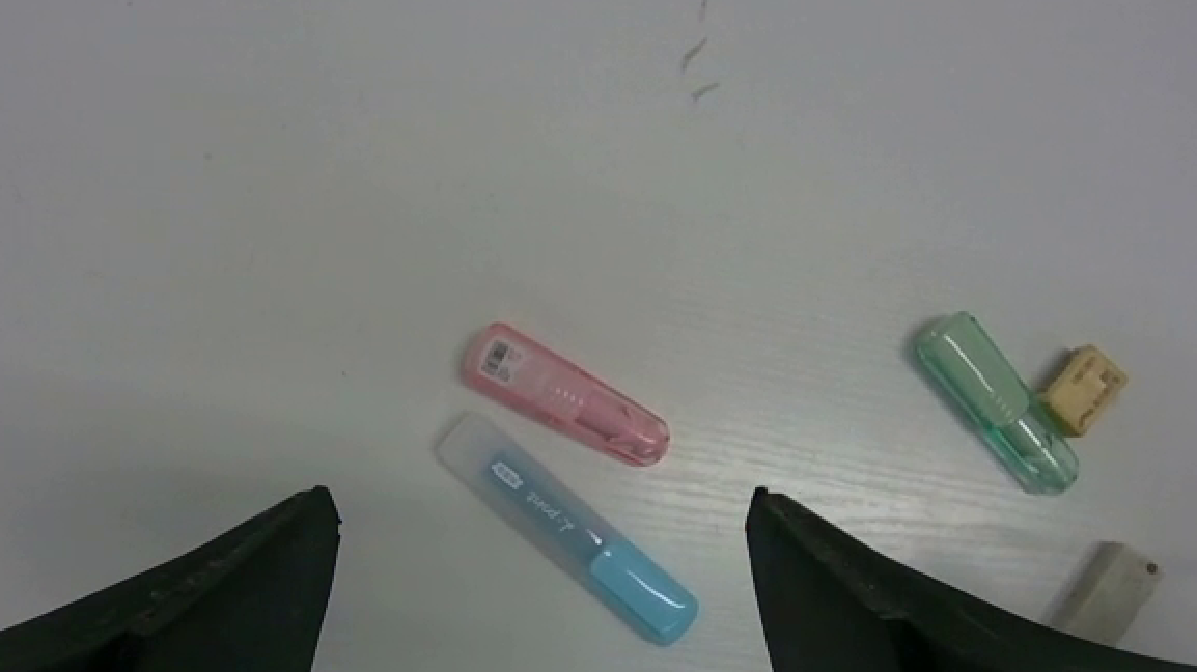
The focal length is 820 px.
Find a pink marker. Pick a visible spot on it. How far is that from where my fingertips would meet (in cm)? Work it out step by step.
Where the fingertips would meet: at (539, 510), depth ≈ 14.9 cm
Pink marker: at (511, 368), depth ≈ 31.5 cm
Ahead = object depth - fingertip depth = 31.5 - 14.9 = 16.6 cm
Right of the fingertips ≈ -1.8 cm
Down from the fingertips ≈ -3.4 cm
Total distance = sqrt(ahead^2 + right^2 + down^2) = sqrt(16.6^2 + (-1.8)^2 + (-3.4)^2) = 17.0 cm
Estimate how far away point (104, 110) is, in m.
0.328
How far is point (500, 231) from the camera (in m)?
0.332
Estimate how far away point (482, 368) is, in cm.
31.4
